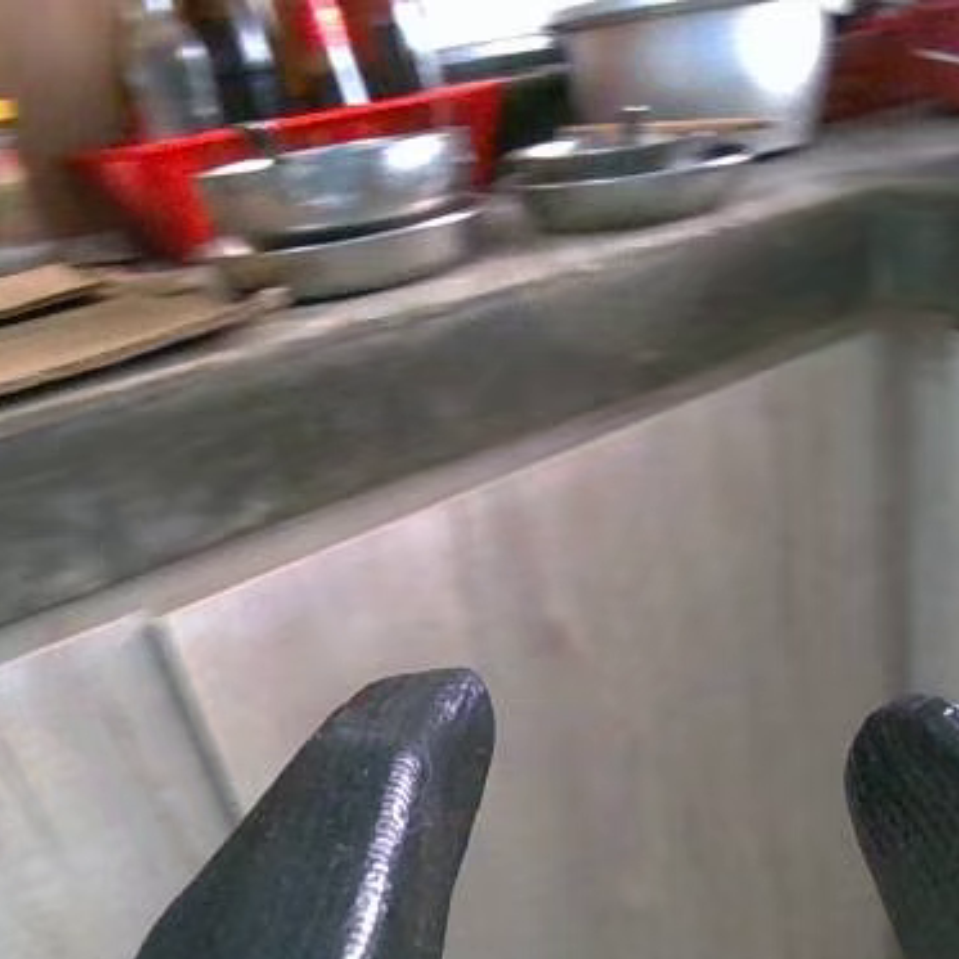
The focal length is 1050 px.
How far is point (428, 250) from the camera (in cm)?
53.8
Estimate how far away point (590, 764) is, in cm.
63.7
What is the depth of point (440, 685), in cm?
9.3
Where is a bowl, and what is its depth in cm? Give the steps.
Pixel: (379, 181)
Edges: (209, 212), (472, 165)
Span in pixels = sqrt((472 - 209)^2 + (212 - 165)^2) = 267 px
True span: about 13.9 cm
Distance from the camera = focal length * true span / span in pixels = 1050 * 13.9 / 267 = 54.7 cm
